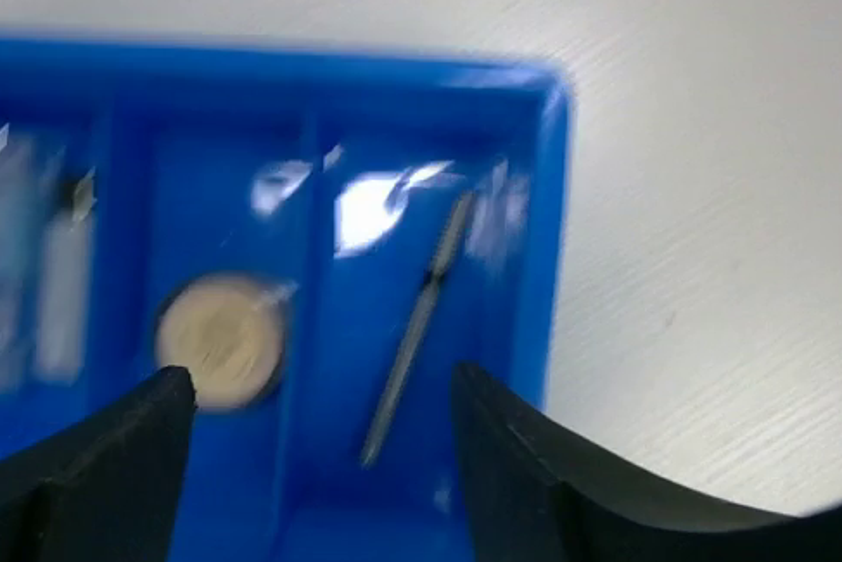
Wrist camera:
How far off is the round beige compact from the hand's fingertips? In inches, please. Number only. 5.9
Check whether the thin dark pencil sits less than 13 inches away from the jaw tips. yes
